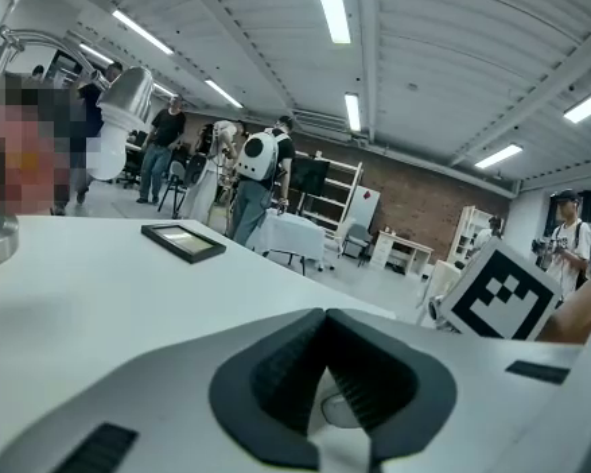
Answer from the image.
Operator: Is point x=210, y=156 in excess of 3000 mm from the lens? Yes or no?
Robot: No.
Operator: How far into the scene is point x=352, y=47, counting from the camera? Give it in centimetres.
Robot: 169 cm.
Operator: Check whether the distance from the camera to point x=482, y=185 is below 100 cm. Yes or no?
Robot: No.
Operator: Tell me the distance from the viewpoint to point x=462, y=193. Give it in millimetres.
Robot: 3396 mm.
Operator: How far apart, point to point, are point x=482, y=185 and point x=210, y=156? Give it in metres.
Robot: 5.04 m.
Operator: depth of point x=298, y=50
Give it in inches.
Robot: 81 in.
